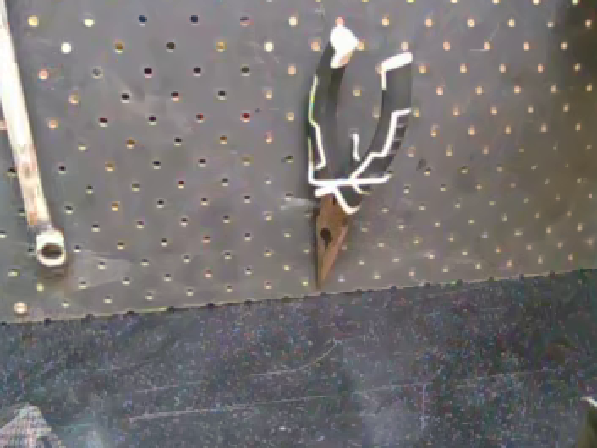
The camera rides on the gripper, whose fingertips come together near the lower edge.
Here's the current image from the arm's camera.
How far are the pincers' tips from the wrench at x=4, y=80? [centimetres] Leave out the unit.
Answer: 26.4
